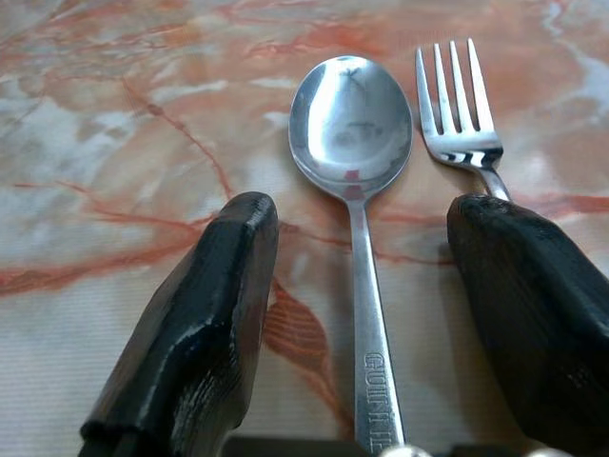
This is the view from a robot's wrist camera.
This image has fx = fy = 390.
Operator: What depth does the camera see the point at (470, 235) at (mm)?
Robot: 91 millimeters
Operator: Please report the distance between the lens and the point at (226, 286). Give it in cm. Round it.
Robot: 7 centimeters
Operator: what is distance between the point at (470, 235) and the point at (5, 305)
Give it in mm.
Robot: 127 millimeters
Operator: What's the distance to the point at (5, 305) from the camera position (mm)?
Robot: 108 millimeters
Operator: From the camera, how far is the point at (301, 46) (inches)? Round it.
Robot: 7 inches
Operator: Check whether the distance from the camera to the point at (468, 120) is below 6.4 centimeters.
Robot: No
